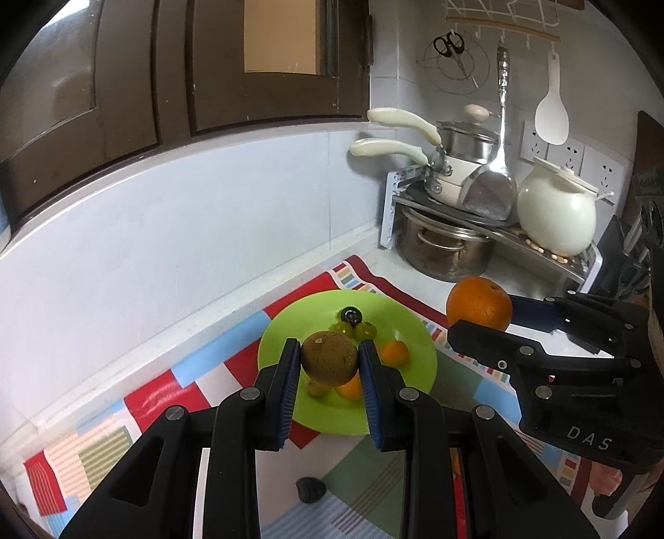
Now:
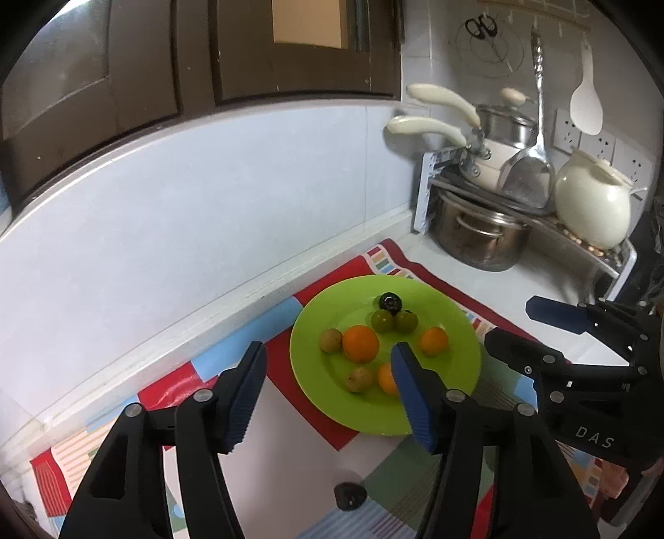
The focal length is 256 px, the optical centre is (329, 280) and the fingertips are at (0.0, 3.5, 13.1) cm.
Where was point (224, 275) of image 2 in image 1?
[200, 291]
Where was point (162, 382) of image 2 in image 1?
[146, 388]
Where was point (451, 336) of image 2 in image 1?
[411, 346]
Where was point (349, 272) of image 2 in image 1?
[315, 287]
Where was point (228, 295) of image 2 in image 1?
[204, 310]
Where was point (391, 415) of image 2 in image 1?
[351, 417]
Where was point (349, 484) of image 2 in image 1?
[310, 478]
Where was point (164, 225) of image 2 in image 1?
[147, 245]
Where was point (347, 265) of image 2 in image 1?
[313, 281]
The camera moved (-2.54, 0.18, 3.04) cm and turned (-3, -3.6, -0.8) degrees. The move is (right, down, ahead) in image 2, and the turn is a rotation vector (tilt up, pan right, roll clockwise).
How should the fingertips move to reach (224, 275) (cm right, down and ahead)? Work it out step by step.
In image 1: (200, 291)
Lens distortion: small
Without the rotation = (200, 291) rotated by (3, 3.6, 0.8) degrees = (220, 276)
Shift in x = 220 - 224 = -4 px, too small to triangulate
Depth: about 27.0 cm
Right of the camera: about -11.7 cm
Down from the camera: about -0.6 cm
Offset = (right, down, depth) - fingertips = (-11.7, -0.6, 27.0) - (0.0, 3.5, 13.1) = (-11.7, -4.1, 13.9) cm
Would closing now pinch that exact spot? no
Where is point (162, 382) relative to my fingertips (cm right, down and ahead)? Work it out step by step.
In image 1: (146, 388)
Lens distortion: too large to triangulate
Depth: about 23.6 cm
Right of the camera: about -19.6 cm
Down from the camera: about 12.0 cm
Offset = (right, down, depth) - fingertips = (-19.6, 12.0, 23.6) - (0.0, 3.5, 13.1) = (-19.6, 8.5, 10.5) cm
Would closing now pinch that exact spot? no
